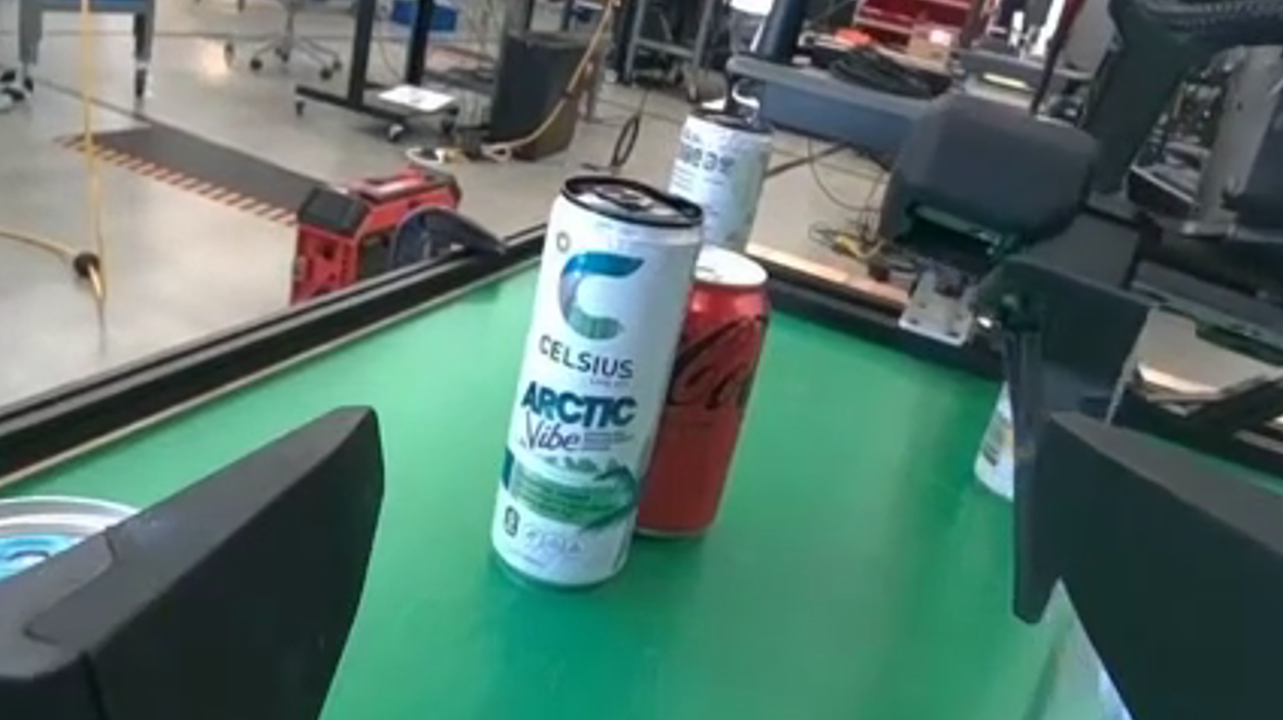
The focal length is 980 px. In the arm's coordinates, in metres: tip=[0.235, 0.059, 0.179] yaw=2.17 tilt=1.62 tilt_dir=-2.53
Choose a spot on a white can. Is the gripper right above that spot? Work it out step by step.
White can: pixel (624, 228)
Where the gripper would land: below the image
Gap right in the image ≈ -0.004 m
Gap up in the image ≈ 0.225 m
Image right, in the arm's axes = (cos(yaw), sin(yaw)) = (cos(2.17), sin(2.17)) = (-0.564, 0.826)
Image up, in the arm's axes = (-sin(yaw), cos(yaw)) = (-0.826, -0.564)
Move = gap right × image right + gap up × image up = -0.004 × (-0.564, 0.826) + 0.225 × (-0.826, -0.564) = (-0.184, -0.130) m
Goal = tip + move = (0.235, 0.059) + (-0.184, -0.130) = (0.051, -0.071) m
Length of the move = √((-0.184)² + (-0.130)²) = 0.225 m
Lined up (within 0.02 m)? 0.225 ≥ 0.02, so no
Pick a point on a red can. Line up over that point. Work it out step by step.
Red can: pixel (724, 322)
Where the gripper would land: below the image
Gap right in the image ≈ 0.048 m
Gap up in the image ≈ 0.280 m
Image right, in the arm's axes = (cos(yaw), sin(yaw)) = (cos(2.17), sin(2.17)) = (-0.564, 0.826)
Image up, in the arm's axes = (-sin(yaw), cos(yaw)) = (-0.826, -0.564)
Move = gap right × image right + gap up × image up = 0.048 × (-0.564, 0.826) + 0.280 × (-0.826, -0.564) = (-0.258, -0.118) m
Goal = tip + move = (0.235, 0.059) + (-0.258, -0.118) = (-0.023, -0.059) m
Length of the move = √((-0.258)² + (-0.118)²) = 0.284 m
Lined up before moving (within 0.02 m)? 0.284 ≥ 0.02, so no
